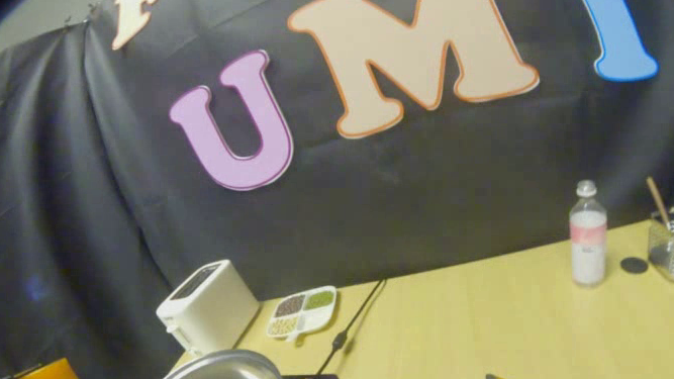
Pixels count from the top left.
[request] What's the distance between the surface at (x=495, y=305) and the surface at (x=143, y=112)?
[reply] roughly 89.8cm
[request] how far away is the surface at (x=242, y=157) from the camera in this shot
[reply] roughly 65.3cm
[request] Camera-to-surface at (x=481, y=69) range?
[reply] roughly 48.0cm
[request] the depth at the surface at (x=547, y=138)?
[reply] roughly 48.8cm
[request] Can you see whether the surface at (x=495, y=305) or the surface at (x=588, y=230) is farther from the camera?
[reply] the surface at (x=495, y=305)
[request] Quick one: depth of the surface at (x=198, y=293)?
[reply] roughly 58.5cm
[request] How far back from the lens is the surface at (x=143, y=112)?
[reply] roughly 68.7cm
